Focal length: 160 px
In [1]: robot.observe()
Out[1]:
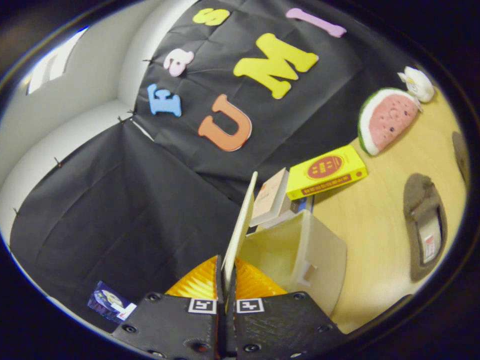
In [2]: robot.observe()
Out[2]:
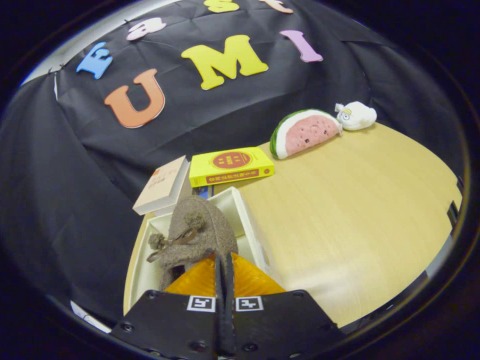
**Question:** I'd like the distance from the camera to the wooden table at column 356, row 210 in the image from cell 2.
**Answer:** about 0.288 metres

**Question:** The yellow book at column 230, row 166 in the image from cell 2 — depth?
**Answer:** about 0.508 metres

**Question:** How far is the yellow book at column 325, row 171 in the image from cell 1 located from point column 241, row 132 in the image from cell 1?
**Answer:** about 0.538 metres

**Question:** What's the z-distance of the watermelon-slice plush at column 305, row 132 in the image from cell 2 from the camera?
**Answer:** about 0.515 metres

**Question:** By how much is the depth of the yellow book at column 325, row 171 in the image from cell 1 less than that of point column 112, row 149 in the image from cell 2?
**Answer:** 0.192 metres

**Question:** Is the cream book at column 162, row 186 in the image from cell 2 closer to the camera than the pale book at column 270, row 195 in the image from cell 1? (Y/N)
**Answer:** Y

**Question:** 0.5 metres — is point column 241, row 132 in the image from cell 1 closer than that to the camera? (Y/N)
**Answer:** N

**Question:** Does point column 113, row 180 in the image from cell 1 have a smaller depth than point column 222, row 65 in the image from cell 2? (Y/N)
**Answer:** N

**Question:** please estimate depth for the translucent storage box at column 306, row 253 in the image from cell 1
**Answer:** about 0.189 metres

